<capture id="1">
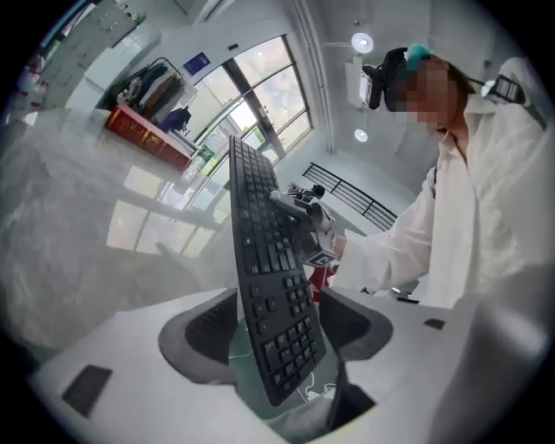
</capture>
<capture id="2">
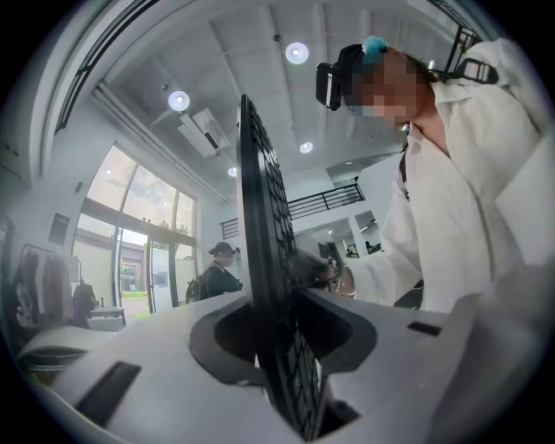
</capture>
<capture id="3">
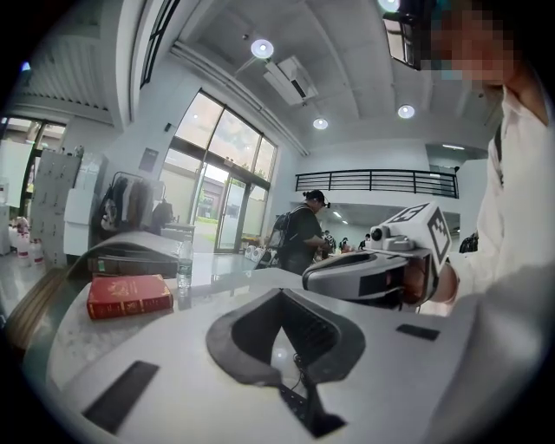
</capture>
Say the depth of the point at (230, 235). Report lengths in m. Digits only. 3.88
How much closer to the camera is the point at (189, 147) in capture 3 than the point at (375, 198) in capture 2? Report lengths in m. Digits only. 1.44
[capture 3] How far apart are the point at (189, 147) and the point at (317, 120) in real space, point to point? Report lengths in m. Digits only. 4.13
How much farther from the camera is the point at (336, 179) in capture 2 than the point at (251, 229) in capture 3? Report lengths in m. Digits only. 2.23
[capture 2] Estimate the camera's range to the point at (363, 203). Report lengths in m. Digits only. 4.72
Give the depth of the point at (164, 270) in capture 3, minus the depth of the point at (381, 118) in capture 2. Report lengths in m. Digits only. -3.17
